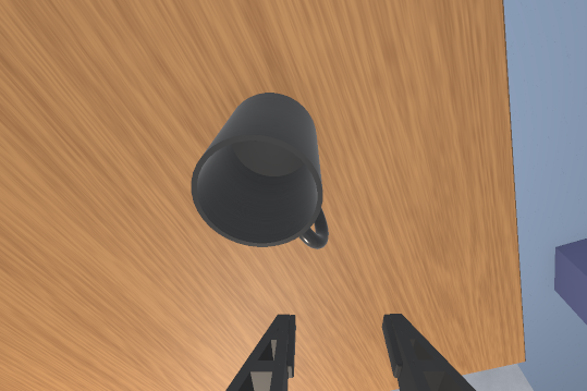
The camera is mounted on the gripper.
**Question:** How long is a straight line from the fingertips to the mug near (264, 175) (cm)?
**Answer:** Approx. 16 cm

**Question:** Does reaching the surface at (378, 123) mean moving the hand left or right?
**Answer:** Right

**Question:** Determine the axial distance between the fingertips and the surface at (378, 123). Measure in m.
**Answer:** Approx. 0.15 m

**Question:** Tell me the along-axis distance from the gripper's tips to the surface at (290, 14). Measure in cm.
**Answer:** Approx. 15 cm

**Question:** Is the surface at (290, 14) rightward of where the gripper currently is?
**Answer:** No

